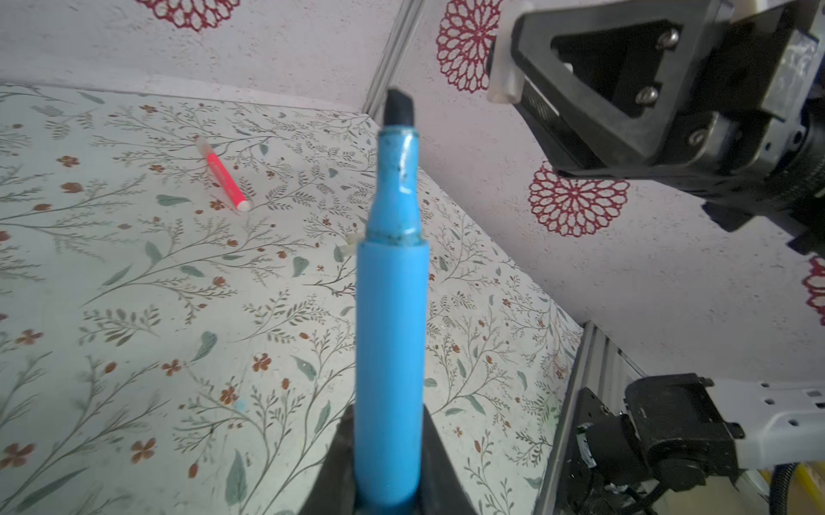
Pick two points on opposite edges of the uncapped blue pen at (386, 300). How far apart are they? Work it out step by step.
Actual size ≈ 1.5 cm
Opposite edges: (355, 300), (427, 301)
Size in pixels = √((427 - 355)² + (301 - 300)²) = 72 px
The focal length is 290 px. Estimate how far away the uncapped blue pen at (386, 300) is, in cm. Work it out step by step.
Depth = focal length × actual size / size in pixels = 290 × 1.5 / 72 = 6.0 cm
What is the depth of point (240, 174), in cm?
41.7
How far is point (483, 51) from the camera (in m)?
0.613
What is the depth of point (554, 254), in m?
0.628
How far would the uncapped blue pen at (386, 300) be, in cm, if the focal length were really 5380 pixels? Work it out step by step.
Depth = focal length × actual size / size in pixels = 5380 × 1.5 / 72 = 112.1 cm
